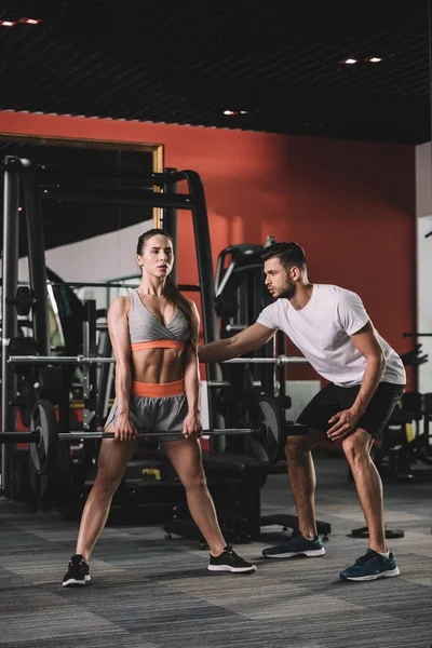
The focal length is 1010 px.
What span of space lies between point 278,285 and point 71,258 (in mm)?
5334

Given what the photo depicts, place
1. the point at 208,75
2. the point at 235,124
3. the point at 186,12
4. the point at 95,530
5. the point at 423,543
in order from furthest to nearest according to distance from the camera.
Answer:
the point at 235,124
the point at 208,75
the point at 186,12
the point at 423,543
the point at 95,530

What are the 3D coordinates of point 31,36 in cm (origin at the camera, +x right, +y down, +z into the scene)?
(-123, -192, 672)

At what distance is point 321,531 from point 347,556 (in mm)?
410

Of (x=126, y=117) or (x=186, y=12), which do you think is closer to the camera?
(x=186, y=12)

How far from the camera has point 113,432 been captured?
3783 millimetres

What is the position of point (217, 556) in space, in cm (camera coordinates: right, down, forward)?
(1, 94, 405)

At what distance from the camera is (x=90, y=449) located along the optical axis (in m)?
5.51

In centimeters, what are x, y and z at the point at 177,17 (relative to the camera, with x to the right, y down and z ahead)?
(-24, -194, 637)

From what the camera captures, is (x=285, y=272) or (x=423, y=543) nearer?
(x=285, y=272)

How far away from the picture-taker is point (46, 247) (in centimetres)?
912

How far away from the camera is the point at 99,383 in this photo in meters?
7.80

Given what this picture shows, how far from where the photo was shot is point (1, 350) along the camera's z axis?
6.70m

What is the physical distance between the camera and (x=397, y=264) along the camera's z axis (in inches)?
388

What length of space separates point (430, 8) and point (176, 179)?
2.83 m

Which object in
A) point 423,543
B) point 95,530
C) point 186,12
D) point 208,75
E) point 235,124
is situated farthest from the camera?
point 235,124

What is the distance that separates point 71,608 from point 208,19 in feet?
13.7

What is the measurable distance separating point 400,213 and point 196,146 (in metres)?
2.24

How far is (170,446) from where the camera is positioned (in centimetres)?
394

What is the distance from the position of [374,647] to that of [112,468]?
1303 mm

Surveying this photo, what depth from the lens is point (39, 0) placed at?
6059mm

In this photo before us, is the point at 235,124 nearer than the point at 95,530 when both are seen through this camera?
No

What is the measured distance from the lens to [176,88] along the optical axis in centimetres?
784
